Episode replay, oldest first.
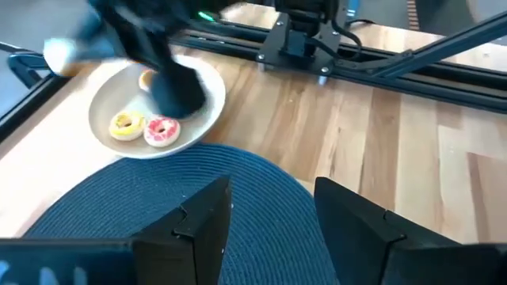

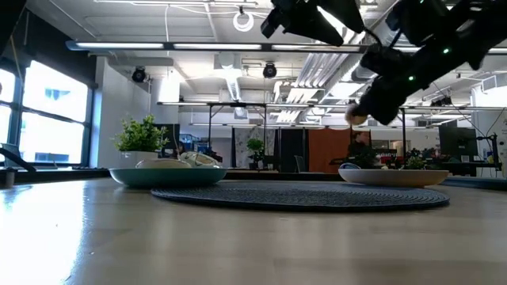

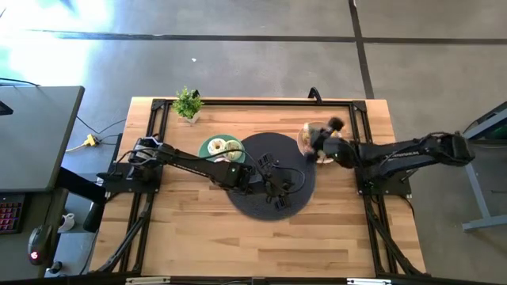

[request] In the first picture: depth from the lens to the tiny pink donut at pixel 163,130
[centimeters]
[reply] Roughly 36.1 cm.
